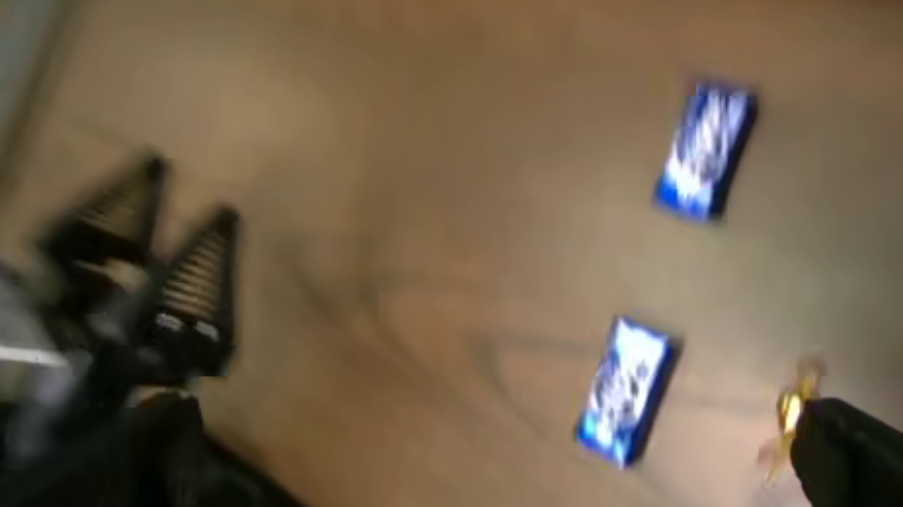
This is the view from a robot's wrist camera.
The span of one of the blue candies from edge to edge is 4.1cm.
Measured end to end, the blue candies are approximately 7.9cm.
